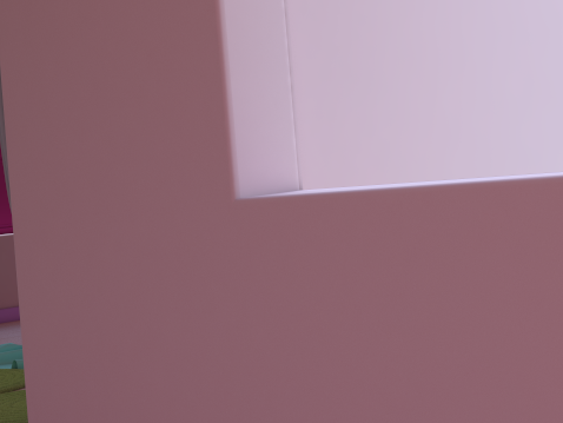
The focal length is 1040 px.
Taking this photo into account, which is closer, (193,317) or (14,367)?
(193,317)

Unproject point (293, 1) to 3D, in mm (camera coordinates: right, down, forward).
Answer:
(37, -632, 3126)

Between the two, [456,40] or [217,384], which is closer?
[217,384]

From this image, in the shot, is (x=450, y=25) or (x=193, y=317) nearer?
(x=193, y=317)

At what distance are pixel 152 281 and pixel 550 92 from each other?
170 cm

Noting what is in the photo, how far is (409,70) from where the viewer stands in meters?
3.42

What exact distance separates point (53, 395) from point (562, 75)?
2.23 metres

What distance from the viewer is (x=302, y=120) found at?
313cm

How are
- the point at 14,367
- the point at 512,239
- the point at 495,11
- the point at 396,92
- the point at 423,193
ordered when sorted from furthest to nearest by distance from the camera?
the point at 14,367 → the point at 495,11 → the point at 396,92 → the point at 423,193 → the point at 512,239

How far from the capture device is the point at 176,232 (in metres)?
3.12

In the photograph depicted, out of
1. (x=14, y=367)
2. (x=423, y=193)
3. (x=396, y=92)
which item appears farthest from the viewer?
(x=14, y=367)

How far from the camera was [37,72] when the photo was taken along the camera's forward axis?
147 inches

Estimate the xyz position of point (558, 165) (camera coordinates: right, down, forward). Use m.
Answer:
(1.06, -0.17, 3.92)

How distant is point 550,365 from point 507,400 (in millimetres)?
146

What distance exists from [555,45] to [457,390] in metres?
2.05

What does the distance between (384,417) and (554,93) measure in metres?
1.89

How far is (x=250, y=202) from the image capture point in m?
2.82

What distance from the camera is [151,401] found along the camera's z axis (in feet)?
10.8

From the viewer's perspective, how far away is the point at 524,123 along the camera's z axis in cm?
380

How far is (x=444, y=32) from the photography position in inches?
139

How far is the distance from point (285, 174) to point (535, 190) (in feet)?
3.43

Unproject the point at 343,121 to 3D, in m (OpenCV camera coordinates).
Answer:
(0.19, -0.28, 3.24)

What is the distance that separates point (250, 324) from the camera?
2.87m
